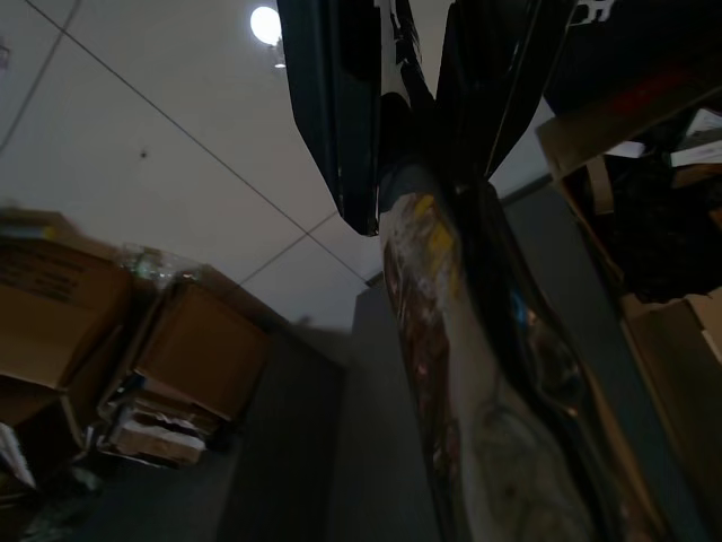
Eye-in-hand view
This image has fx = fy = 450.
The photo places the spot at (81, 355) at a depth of 97 centimeters.
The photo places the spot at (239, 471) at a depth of 96 centimeters.
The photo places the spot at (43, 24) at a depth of 75 centimeters.
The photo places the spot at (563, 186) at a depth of 70 centimeters.
